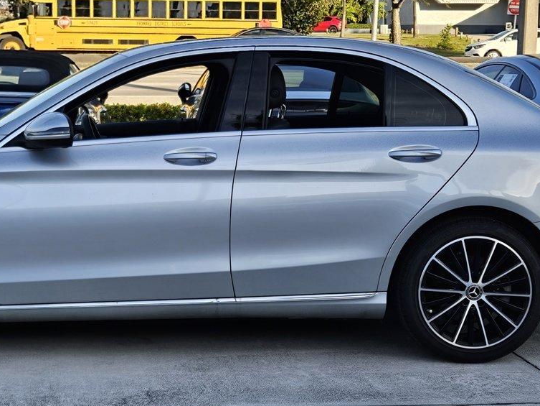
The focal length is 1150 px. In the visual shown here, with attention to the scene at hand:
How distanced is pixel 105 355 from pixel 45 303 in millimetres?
471

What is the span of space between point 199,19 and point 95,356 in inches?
1591

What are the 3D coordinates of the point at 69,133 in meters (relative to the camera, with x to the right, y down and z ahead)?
(-0.95, -0.33, 5.41)

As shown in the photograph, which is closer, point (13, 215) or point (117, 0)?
point (13, 215)

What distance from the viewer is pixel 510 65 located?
1157cm

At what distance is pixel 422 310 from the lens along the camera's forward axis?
5.71 meters

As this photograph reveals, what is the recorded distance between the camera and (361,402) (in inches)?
200

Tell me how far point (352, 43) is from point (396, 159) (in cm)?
75

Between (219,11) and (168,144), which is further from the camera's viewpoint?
(219,11)

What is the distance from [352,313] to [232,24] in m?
40.2

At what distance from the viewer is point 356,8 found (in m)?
65.1

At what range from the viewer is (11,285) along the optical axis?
545 cm

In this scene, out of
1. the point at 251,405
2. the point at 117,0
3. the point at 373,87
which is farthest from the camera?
the point at 117,0

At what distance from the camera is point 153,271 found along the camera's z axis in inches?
218

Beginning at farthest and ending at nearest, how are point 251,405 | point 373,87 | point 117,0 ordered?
point 117,0 → point 373,87 → point 251,405

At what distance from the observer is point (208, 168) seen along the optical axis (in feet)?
18.2

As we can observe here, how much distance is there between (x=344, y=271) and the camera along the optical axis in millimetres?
5654

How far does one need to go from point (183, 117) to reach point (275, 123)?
561 millimetres

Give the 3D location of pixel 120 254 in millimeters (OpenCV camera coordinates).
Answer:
(-721, 249, 5499)

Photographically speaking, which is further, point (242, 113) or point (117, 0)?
point (117, 0)

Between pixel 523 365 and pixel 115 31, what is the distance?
3945 cm

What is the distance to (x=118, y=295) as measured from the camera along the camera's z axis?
5541 millimetres

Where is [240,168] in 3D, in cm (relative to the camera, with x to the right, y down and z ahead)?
(-14, -17, 556)
